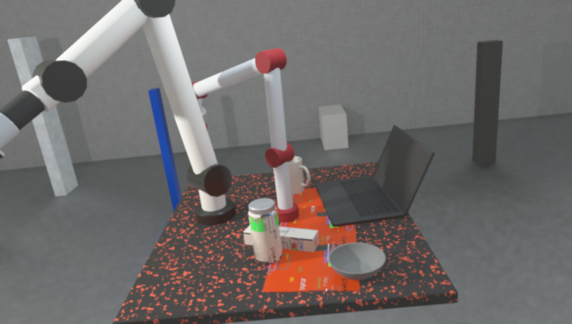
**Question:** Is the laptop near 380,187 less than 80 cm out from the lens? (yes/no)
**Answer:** No.

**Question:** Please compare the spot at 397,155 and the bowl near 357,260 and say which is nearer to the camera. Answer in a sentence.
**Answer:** Comparing the spot at 397,155 and the bowl near 357,260, the smaller distance from the camera belongs to the bowl near 357,260.

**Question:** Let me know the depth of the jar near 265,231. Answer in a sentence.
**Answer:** The jar near 265,231 appears at a camera distance of 99 cm.

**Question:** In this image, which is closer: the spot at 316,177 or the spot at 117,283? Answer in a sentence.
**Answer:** Between the spot at 316,177 and the spot at 117,283, the lens is nearest to the spot at 316,177.

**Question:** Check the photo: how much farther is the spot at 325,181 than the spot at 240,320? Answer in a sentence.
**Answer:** How much farther the spot at 325,181 is than the spot at 240,320 from the camera: 56 cm.

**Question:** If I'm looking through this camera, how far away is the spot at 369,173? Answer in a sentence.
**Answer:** The distance between the lens and the spot at 369,173 is 151 cm.

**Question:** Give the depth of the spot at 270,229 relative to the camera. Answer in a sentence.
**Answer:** From the viewpoint of this photo, the spot at 270,229 is 99 cm away.

